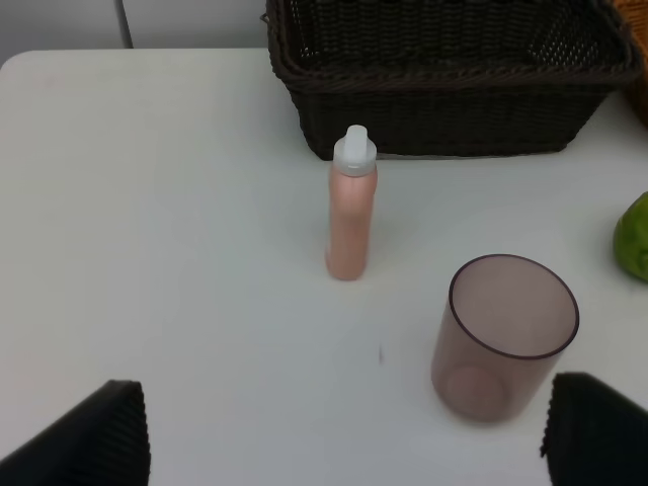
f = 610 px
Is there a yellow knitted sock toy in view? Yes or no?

no

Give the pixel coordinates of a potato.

This image doesn't seem to have a potato in it.

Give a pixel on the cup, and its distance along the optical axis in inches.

(503, 335), 15.7 inches

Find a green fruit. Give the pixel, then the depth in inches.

(633, 238), 18.1 inches

